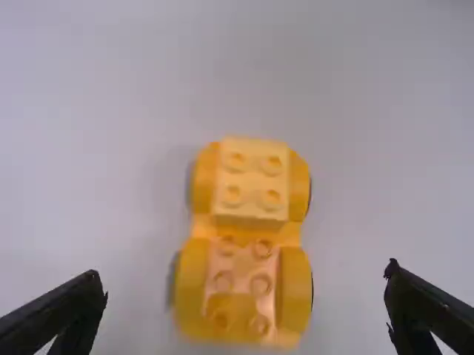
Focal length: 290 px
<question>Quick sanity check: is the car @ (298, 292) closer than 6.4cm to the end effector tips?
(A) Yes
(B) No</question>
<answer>A</answer>
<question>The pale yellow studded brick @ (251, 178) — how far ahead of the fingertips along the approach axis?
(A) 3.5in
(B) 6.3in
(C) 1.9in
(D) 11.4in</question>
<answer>C</answer>
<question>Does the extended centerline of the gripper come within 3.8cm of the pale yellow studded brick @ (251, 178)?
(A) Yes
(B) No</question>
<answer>A</answer>
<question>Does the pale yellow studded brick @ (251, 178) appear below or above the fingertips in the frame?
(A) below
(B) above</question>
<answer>B</answer>
